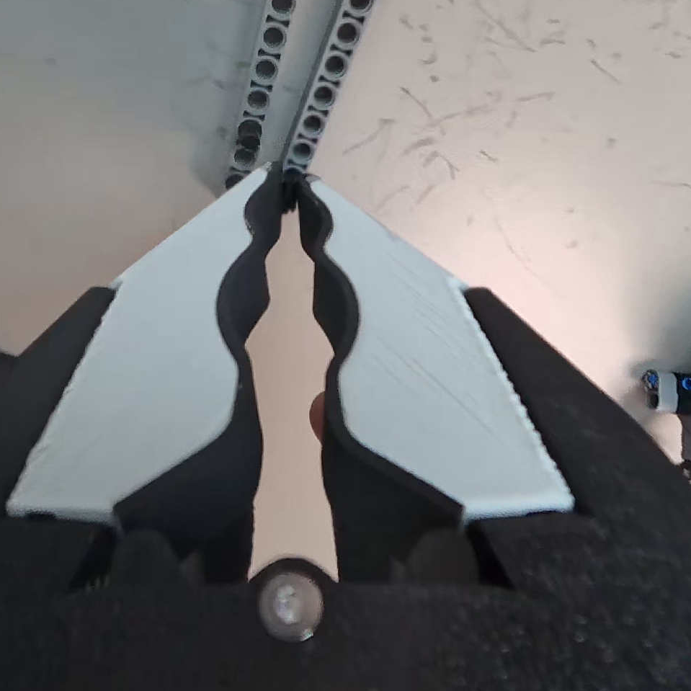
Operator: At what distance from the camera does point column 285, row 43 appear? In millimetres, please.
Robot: 127 millimetres
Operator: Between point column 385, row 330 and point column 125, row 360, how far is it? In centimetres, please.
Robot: 3.8 centimetres
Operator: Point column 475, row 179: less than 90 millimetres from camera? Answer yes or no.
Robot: no
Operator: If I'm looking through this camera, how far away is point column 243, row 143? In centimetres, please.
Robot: 14.3 centimetres
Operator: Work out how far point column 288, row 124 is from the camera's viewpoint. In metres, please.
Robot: 0.149 metres
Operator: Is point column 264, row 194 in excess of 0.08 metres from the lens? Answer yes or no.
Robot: yes
